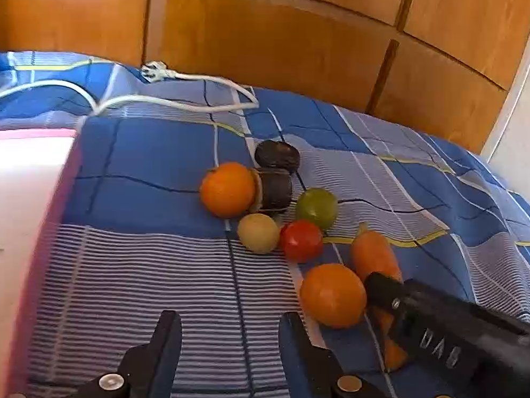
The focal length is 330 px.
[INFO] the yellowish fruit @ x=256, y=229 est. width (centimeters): 2.6
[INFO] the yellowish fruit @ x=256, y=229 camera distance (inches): 8.1
